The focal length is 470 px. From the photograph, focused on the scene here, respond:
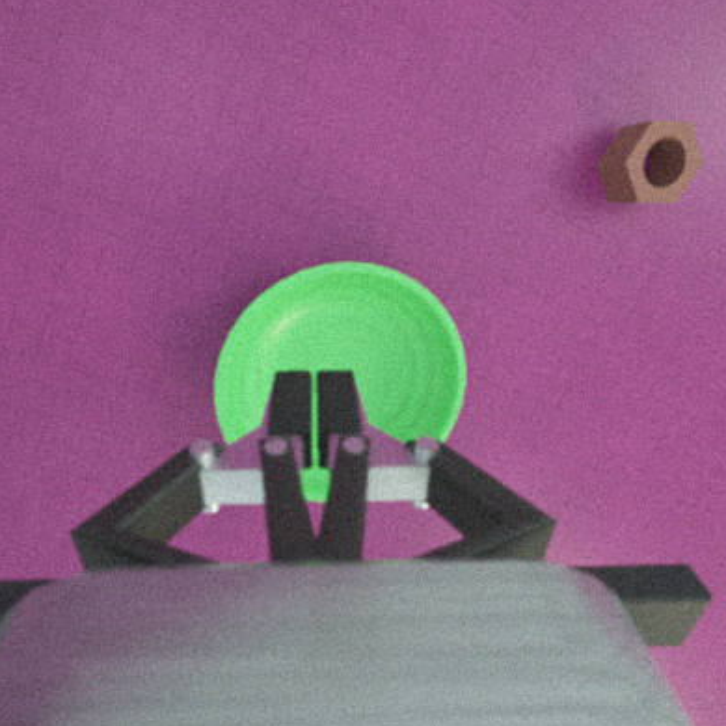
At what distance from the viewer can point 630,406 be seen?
0.261 meters

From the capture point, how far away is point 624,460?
0.892 ft

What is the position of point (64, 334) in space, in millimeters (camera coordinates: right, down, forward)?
(-122, -12, 178)

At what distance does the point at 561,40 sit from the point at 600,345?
139 mm

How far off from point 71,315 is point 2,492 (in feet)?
0.283

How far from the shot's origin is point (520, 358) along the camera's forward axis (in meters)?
0.235

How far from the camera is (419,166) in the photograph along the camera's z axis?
0.192 meters

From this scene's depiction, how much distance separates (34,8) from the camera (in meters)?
0.142

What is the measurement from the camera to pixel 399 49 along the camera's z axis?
6.91 inches

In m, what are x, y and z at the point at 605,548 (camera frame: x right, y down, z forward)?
(0.138, 0.105, 0.290)

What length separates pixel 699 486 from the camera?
0.957 feet

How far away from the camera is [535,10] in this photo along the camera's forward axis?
18.4cm

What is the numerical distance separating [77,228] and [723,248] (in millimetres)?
296

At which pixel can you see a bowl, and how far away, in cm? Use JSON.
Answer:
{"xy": [354, 334], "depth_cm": 20.5}

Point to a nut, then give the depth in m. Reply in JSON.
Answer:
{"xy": [665, 162], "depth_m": 0.212}
